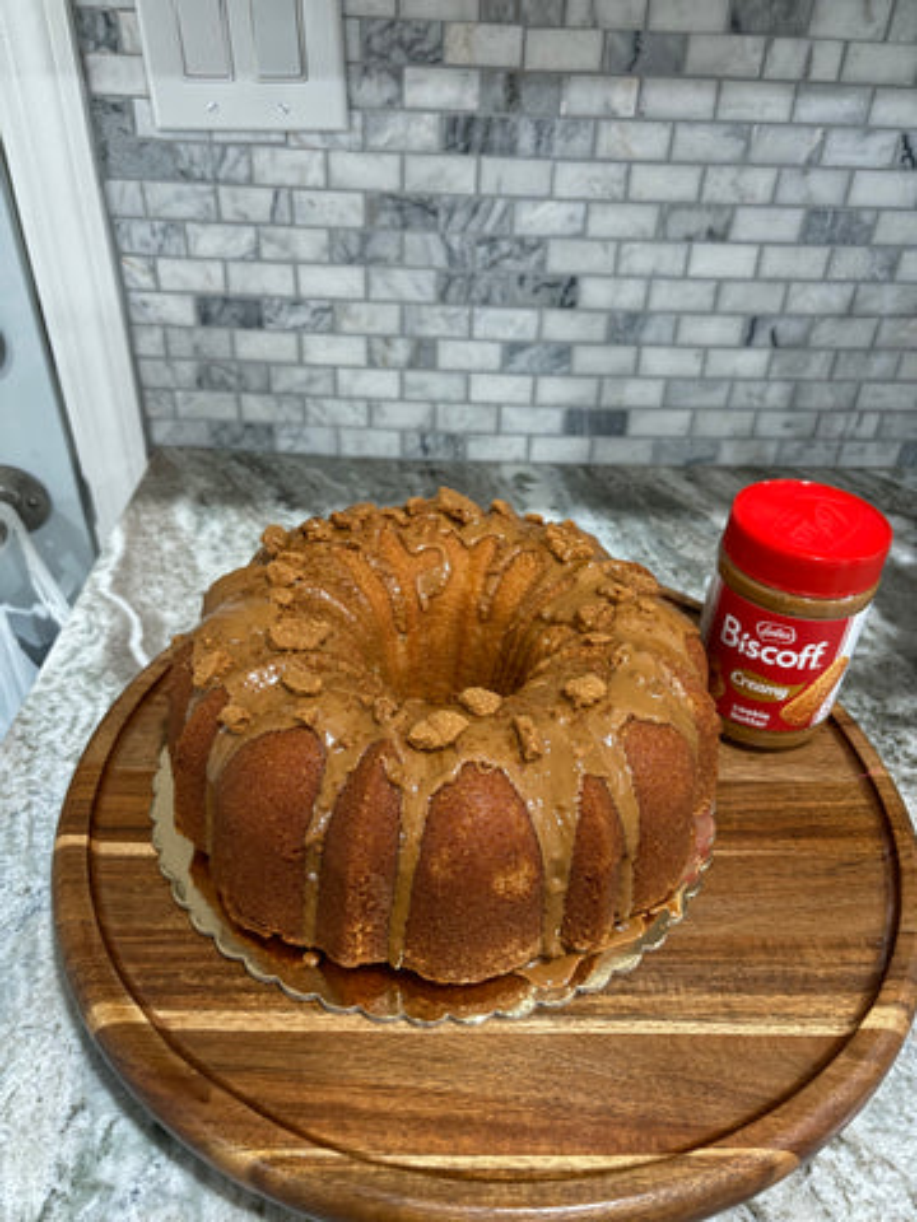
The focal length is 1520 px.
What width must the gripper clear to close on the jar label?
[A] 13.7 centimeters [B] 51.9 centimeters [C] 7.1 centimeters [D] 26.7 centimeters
C
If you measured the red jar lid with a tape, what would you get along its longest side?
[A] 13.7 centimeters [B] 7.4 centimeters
B
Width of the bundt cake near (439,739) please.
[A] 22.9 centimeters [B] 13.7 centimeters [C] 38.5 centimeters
A
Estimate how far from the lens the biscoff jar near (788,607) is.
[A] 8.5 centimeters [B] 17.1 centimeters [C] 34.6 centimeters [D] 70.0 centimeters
D
